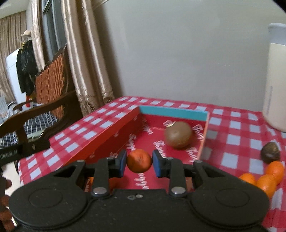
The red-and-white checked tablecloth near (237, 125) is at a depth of 25.5 cm.
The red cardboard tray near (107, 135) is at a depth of 23.8 cm.
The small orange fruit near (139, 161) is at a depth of 11.8 cm.
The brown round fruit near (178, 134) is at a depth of 22.0 cm.
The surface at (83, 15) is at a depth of 45.3 cm.
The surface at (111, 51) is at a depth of 58.5 cm.
